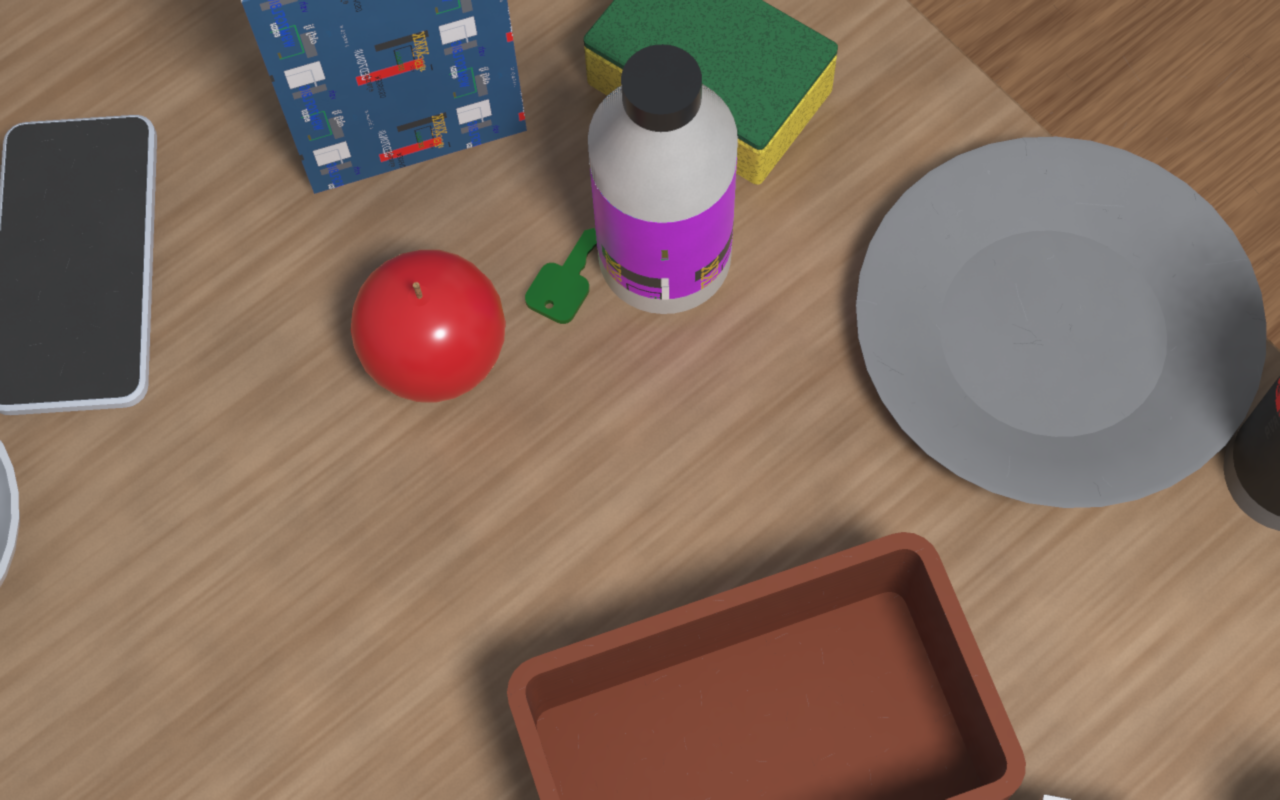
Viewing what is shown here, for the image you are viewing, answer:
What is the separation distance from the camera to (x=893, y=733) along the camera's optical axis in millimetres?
753

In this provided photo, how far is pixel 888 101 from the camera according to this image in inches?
34.02

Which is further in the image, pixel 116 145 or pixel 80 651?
pixel 116 145

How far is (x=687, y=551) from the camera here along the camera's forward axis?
78.7 cm

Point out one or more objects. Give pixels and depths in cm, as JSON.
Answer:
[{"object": "phone", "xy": [76, 263], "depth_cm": 83.3}, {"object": "plate", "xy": [1061, 322], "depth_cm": 81.7}]

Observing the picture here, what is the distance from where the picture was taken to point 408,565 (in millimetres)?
787

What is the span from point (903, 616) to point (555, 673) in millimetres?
151

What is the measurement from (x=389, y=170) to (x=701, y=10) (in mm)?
156

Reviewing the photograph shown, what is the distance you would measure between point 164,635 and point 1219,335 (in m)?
0.456

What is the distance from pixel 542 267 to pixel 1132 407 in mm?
259

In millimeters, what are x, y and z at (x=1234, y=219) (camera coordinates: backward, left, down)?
(-1598, -499, -151)

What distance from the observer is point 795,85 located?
825mm

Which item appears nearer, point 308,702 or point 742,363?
point 308,702

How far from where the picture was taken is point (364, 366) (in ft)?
2.577

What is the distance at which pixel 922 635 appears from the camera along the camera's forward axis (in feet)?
2.502

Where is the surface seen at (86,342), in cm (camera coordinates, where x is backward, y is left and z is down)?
(-81.9, 23.8, -2.5)

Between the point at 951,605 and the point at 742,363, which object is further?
the point at 742,363

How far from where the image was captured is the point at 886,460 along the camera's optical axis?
80.0 centimetres
